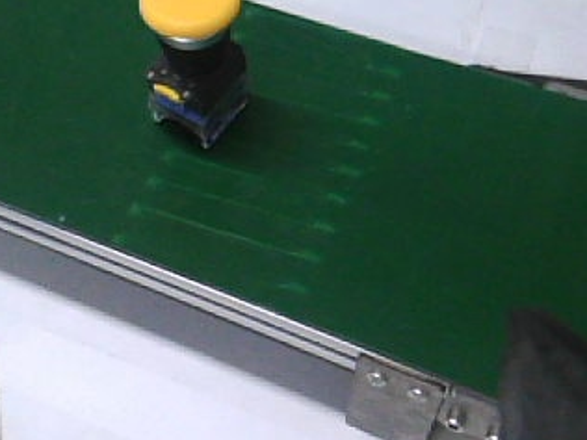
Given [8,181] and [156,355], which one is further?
[156,355]

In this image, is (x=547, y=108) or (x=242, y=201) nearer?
(x=242, y=201)

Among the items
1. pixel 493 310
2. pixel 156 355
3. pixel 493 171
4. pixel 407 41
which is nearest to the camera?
pixel 493 310

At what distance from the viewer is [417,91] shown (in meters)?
0.407

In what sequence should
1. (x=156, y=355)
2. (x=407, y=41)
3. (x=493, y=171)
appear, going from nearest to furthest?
(x=493, y=171) < (x=156, y=355) < (x=407, y=41)

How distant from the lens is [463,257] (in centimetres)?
36.6

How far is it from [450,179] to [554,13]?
0.638 feet

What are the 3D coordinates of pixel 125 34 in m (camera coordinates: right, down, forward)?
(-0.078, -0.086, 0.418)

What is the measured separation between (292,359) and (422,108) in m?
0.125

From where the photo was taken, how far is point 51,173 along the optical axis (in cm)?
37.7

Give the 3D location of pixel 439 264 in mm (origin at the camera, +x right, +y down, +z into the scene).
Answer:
(57, 17, 364)

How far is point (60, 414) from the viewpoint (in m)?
0.398

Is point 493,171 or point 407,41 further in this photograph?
point 407,41

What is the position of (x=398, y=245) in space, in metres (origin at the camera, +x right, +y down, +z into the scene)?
(0.041, 0.010, 0.368)

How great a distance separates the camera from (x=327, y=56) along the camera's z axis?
1.363 feet

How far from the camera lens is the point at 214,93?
0.357 metres

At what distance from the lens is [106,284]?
1.411 ft

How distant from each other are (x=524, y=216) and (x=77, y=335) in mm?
203

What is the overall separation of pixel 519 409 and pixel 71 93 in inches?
12.65

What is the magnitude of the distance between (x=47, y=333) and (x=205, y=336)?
0.072 metres

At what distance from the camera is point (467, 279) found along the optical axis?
36.1 centimetres

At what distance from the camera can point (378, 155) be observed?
0.390m

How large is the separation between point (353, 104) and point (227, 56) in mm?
75
